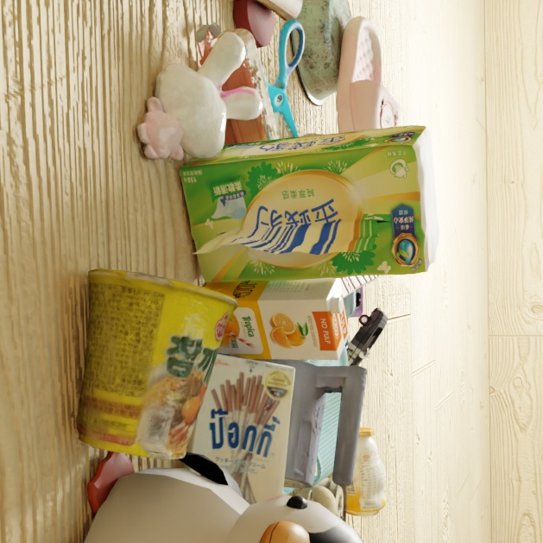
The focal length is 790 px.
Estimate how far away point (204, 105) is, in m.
0.592
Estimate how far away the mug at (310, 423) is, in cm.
70.9
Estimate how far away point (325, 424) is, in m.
0.834
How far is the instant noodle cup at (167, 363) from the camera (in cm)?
50.5
